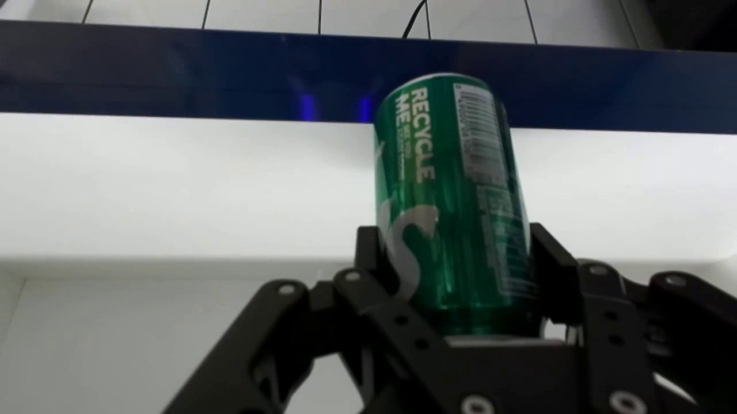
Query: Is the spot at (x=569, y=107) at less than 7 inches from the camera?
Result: No.
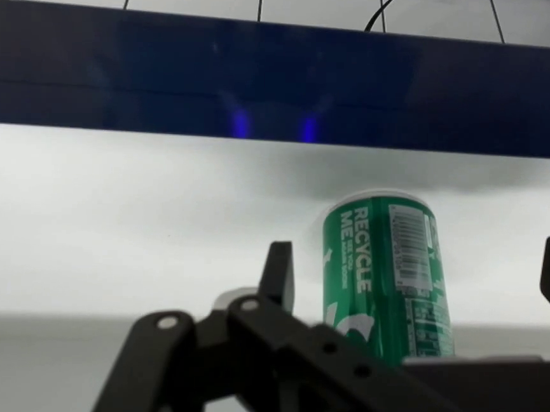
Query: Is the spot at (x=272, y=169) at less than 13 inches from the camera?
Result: Yes.
